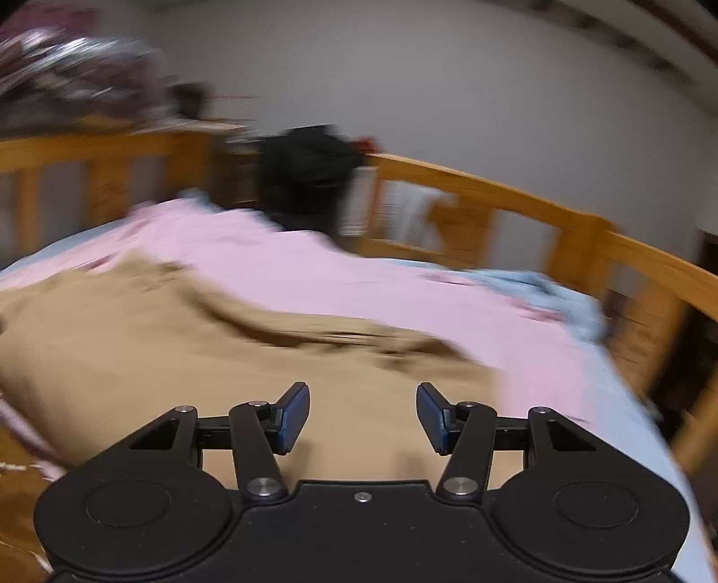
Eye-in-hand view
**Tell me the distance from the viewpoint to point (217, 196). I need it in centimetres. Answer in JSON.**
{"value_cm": 103.7}

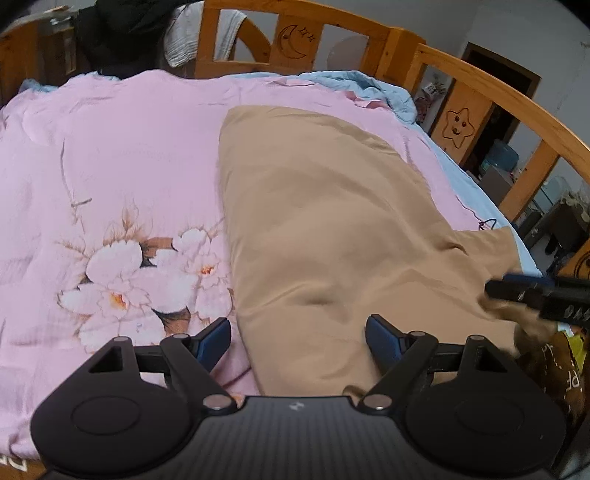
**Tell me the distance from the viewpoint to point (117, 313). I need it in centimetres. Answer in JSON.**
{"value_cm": 16.4}

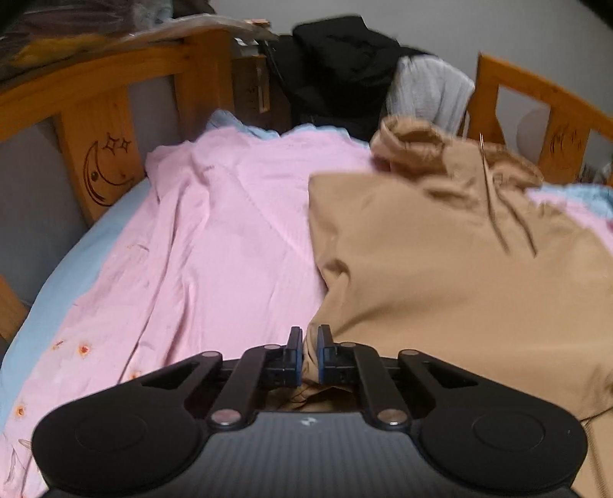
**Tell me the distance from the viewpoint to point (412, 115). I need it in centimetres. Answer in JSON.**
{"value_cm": 77.1}

